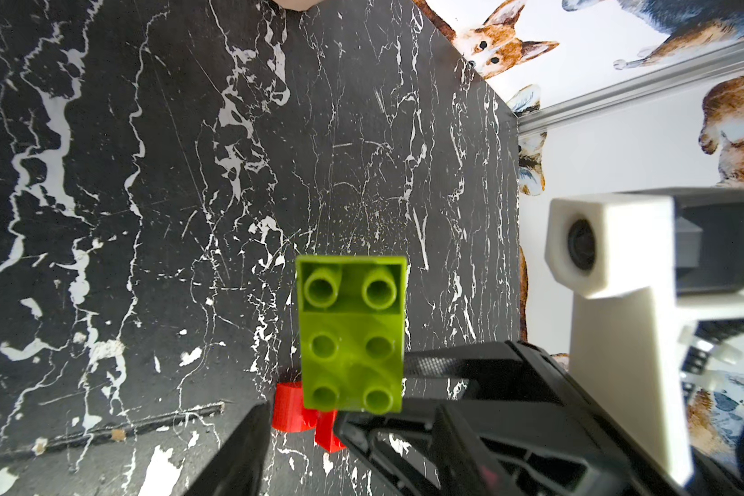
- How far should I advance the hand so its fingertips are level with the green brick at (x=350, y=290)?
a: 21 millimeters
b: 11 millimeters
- b
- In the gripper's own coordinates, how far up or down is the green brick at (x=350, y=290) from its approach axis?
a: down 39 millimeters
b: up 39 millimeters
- b
